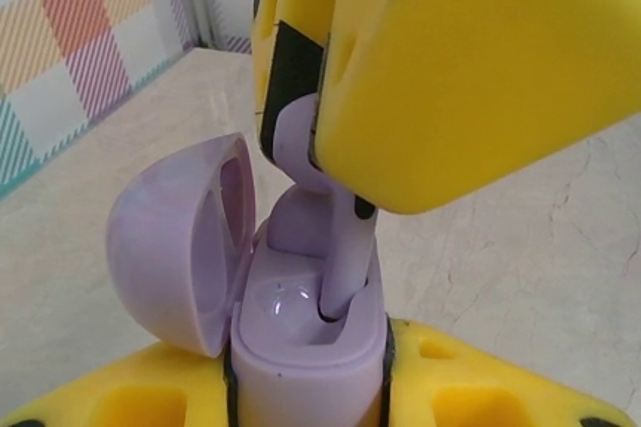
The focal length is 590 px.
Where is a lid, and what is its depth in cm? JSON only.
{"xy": [181, 226], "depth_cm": 6.7}
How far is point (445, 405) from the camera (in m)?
0.067
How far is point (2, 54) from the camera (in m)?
0.629
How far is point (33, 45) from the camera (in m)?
0.663
